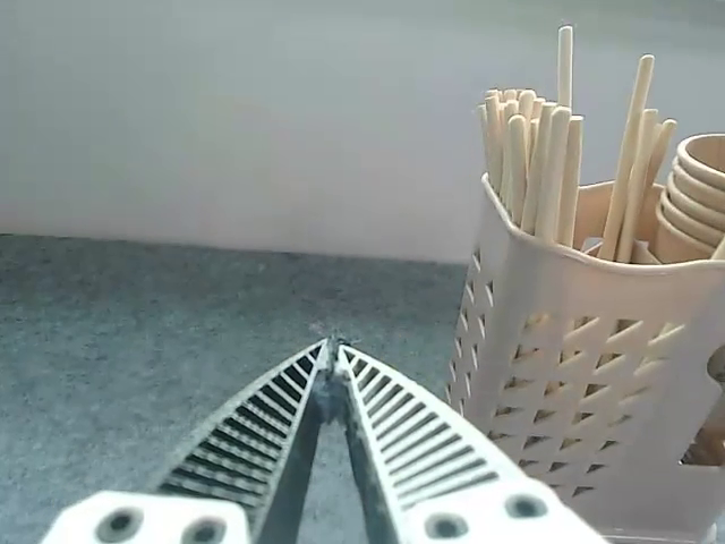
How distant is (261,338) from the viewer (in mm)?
363

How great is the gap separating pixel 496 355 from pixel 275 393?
11.8cm

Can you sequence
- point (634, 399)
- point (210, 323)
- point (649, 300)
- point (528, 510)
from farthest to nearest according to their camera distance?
1. point (210, 323)
2. point (634, 399)
3. point (649, 300)
4. point (528, 510)

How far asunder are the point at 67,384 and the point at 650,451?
1.023ft

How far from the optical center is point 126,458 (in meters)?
0.27

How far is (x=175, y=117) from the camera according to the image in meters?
0.42

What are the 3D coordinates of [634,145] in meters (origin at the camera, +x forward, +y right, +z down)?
(0.226, 0.120, -0.056)

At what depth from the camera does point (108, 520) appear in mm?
71

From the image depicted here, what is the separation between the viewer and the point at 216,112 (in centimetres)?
41.5

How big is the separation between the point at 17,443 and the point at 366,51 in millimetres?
342

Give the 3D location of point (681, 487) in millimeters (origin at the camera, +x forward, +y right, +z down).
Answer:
(236, 147, 100)

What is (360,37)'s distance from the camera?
1.281ft

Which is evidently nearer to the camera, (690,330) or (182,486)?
(182,486)

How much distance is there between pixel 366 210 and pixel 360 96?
0.10m

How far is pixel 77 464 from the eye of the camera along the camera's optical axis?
258 mm

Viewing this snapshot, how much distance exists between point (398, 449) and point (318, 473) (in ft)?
0.63

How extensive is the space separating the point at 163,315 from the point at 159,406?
0.09 meters

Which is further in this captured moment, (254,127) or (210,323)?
(254,127)

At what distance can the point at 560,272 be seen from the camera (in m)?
0.17

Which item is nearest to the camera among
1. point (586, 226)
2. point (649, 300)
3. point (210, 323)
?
point (649, 300)

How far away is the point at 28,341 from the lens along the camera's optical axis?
335 millimetres

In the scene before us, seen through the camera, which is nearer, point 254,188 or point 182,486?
point 182,486

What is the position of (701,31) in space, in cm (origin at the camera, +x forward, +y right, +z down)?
(38.5, 25.7, -18.2)
